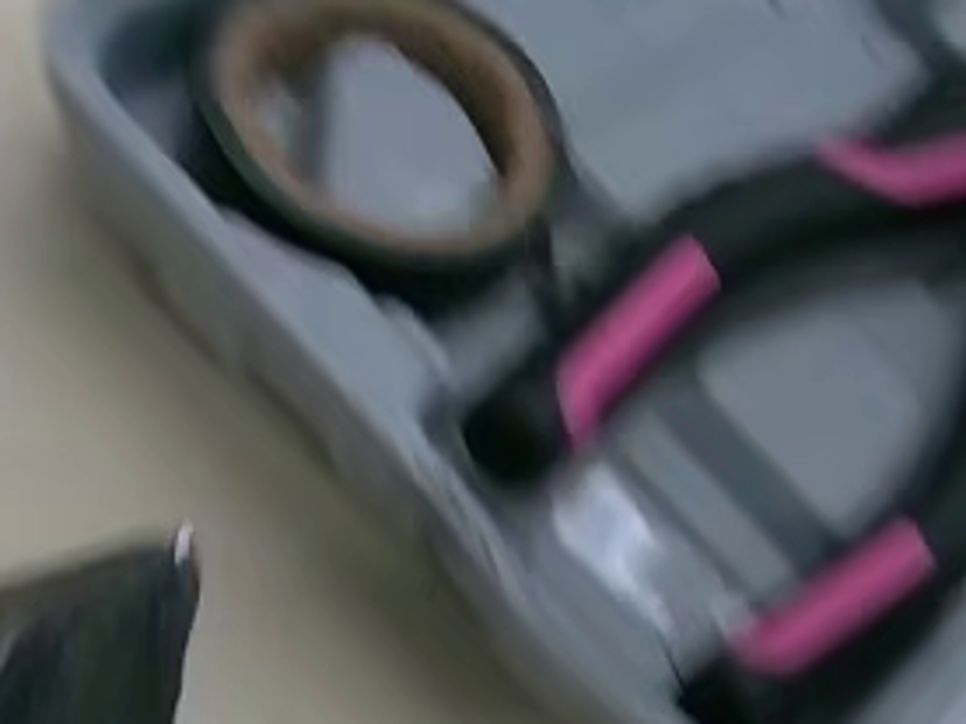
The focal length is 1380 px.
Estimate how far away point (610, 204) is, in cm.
17.3
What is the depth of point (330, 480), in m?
0.152
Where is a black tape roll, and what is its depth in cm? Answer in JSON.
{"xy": [292, 12], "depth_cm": 16.3}
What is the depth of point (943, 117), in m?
0.196
